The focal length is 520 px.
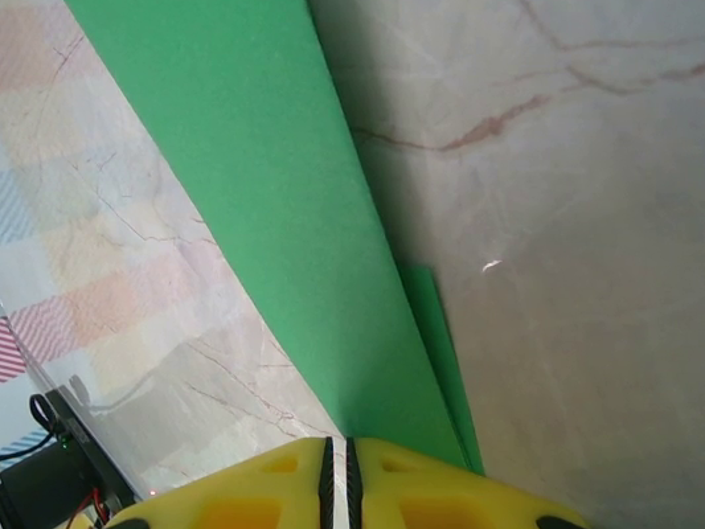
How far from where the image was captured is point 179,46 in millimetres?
82

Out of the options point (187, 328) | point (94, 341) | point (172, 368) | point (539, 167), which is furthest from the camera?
point (94, 341)

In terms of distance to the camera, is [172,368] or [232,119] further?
[172,368]

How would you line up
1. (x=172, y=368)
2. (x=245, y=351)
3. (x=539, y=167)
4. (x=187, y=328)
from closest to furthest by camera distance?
(x=539, y=167), (x=245, y=351), (x=187, y=328), (x=172, y=368)

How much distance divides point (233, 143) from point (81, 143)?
9.3 centimetres

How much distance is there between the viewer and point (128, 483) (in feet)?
1.189

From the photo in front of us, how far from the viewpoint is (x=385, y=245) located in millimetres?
68

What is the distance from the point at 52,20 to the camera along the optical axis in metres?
0.129

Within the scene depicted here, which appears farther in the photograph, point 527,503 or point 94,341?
point 94,341

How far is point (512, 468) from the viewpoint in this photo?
0.226 feet

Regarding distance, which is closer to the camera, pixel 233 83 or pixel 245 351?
pixel 233 83

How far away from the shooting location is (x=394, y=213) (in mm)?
67

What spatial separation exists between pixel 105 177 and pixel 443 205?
0.118m

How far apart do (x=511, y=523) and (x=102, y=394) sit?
28.9cm

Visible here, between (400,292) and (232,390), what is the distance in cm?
8.1

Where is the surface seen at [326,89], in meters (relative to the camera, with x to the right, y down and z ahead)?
(-0.003, -0.021, 0.064)

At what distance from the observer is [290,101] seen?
0.069 metres

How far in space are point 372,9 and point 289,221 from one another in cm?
3.3

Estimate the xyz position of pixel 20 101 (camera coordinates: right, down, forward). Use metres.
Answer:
(-0.121, -0.059, 0.183)

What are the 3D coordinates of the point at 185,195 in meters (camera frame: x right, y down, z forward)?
(-0.036, -0.015, 0.110)

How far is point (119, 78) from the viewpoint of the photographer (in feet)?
0.335

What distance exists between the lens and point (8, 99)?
196 mm

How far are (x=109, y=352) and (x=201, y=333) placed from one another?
122 millimetres
